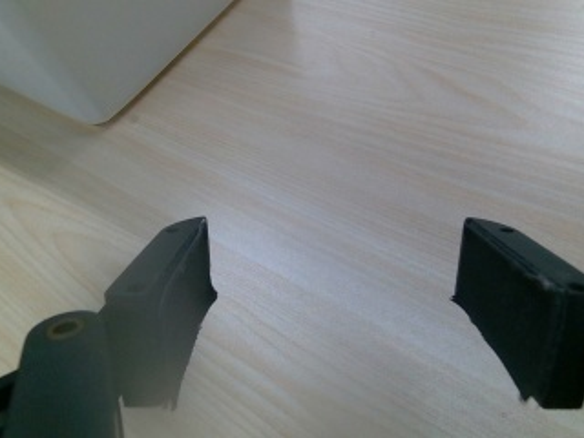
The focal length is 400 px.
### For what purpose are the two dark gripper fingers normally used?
Grasping and holding objects.

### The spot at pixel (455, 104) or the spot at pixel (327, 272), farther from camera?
the spot at pixel (455, 104)

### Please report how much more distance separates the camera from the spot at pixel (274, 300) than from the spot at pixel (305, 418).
2.6 cm

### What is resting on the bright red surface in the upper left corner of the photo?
A whitish object; the surface is pale wood-coloured, not red.

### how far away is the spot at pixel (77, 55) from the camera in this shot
21.0 cm

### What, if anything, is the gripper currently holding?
The gripper is not holding anything.

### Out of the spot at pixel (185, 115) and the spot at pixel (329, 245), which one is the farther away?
the spot at pixel (185, 115)

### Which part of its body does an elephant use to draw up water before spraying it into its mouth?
Its trunk.

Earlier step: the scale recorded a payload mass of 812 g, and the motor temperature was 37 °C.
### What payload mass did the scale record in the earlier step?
The scale recorded a payload mass of 812 g.

